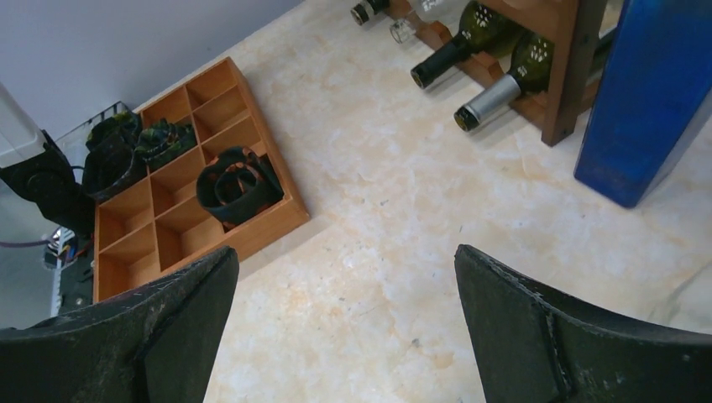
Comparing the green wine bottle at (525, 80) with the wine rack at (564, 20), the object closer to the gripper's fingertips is the wine rack.
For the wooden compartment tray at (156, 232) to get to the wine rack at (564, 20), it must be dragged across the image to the right.
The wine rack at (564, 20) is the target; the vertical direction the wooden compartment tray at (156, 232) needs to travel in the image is up.
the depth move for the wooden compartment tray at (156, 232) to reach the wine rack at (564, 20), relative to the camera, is closer
